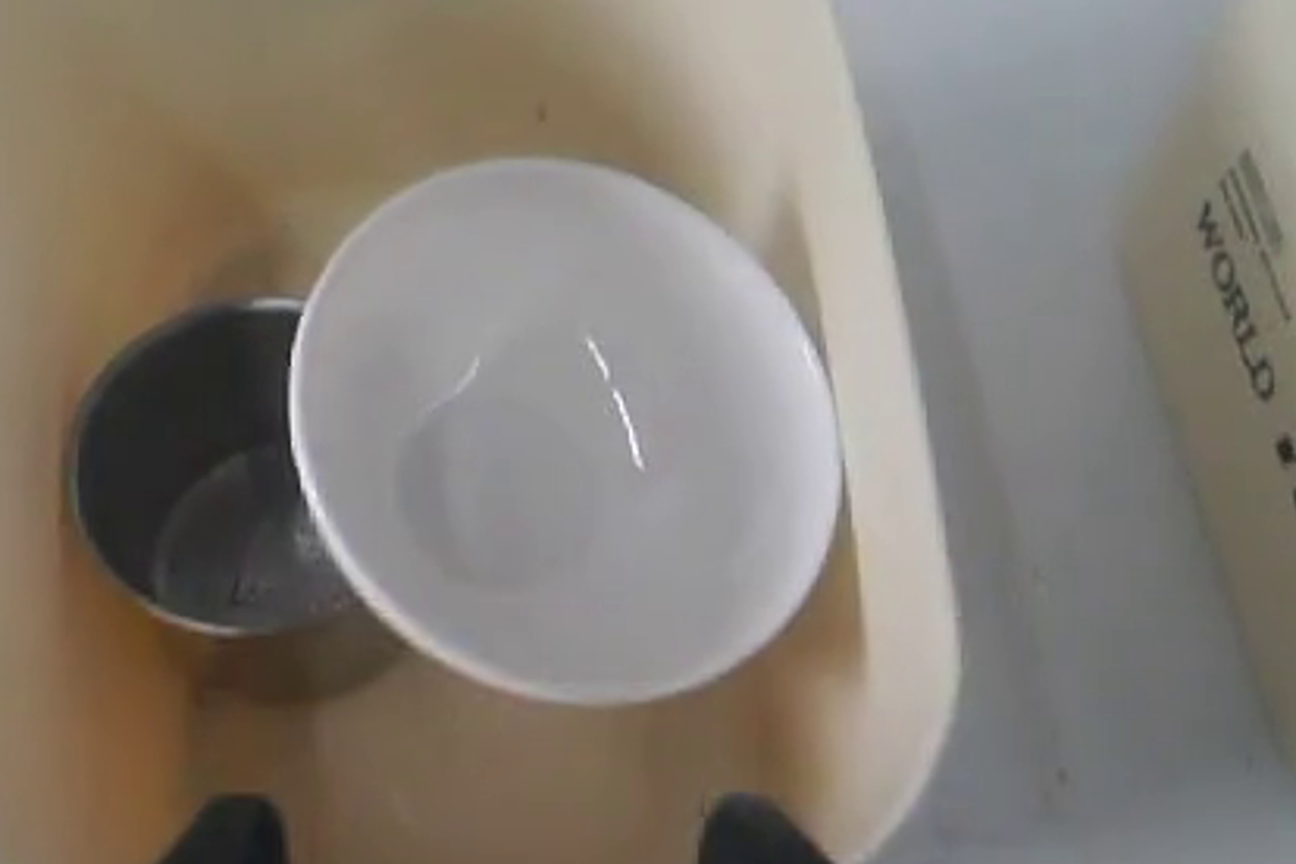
Question: What distance is the steel mug located at (205, 486) from the camera at?
Answer: 16.3 in

Question: Edge to edge, how wide is the bowl located at (565, 427)?
Answer: 4.3 in

Question: What distance is the bowl located at (565, 427) from the camera at?
Answer: 12.8 in

